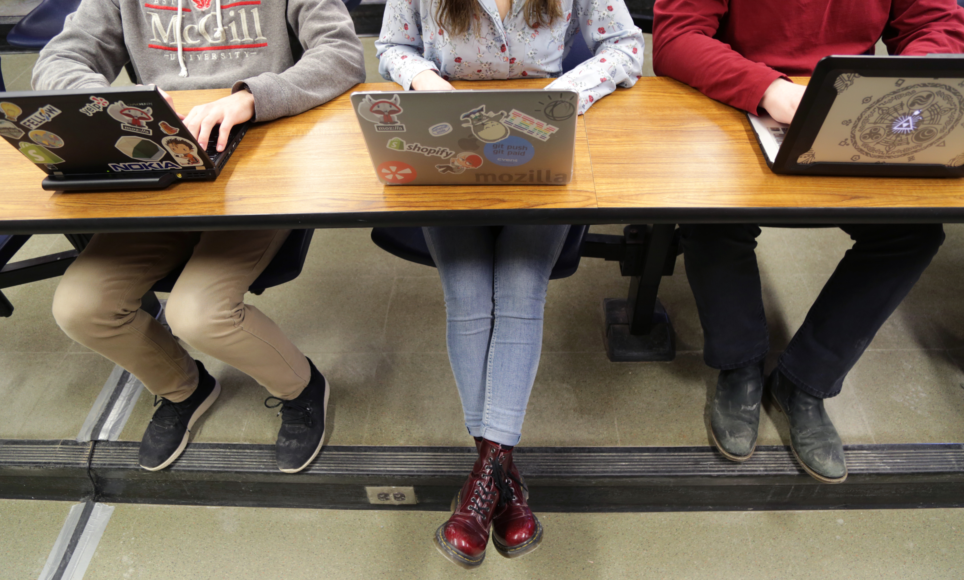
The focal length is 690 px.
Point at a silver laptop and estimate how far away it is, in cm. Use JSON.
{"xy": [468, 135], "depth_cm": 93.5}
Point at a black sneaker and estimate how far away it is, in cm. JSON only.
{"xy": [302, 424], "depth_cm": 141.7}
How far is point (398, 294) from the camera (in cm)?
176.6
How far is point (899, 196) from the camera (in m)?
0.973
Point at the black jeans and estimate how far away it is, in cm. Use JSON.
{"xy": [830, 312], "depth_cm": 126.2}
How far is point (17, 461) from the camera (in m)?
1.445
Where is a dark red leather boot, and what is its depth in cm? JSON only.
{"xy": [476, 507], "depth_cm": 115.4}
